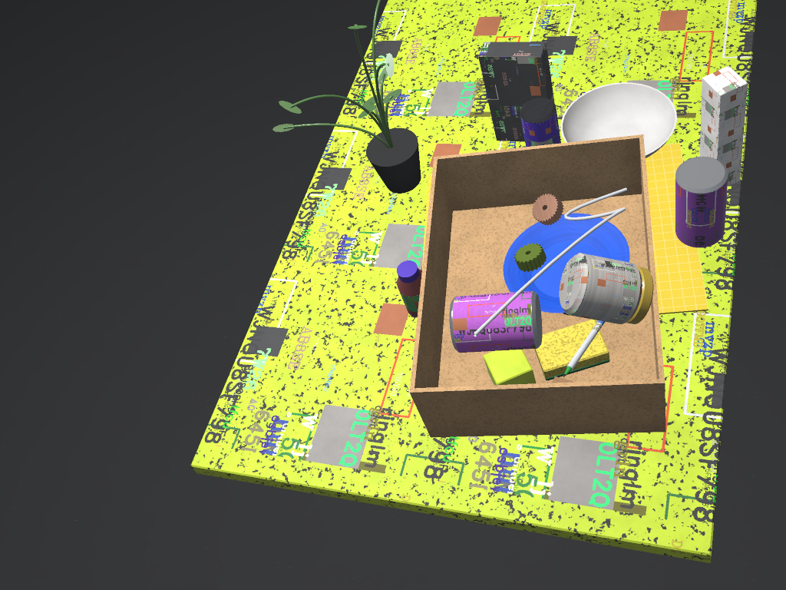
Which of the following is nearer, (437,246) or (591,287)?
(591,287)

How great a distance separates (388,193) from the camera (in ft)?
4.819

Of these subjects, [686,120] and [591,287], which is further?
[686,120]

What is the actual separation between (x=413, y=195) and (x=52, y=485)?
1495 mm

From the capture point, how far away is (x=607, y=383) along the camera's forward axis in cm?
102.6

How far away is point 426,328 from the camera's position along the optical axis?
46.12 inches

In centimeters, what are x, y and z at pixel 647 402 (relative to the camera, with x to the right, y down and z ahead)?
(30.1, 12.7, 104.8)

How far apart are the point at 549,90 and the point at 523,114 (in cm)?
10.1

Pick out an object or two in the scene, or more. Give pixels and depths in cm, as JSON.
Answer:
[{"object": "jar", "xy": [606, 290], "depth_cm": 106.4}, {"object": "pen", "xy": [583, 347], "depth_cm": 114.7}]

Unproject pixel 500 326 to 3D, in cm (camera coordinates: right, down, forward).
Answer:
(13.5, 4.0, 111.5)

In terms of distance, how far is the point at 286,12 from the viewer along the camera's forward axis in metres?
3.432

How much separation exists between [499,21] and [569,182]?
0.488 metres

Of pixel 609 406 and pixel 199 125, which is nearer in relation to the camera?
pixel 609 406

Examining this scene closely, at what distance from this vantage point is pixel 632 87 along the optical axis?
4.639 ft

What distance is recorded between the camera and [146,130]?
3.213 m

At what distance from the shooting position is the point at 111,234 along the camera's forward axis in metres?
2.926

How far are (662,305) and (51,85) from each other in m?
3.031

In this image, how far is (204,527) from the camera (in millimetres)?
2197
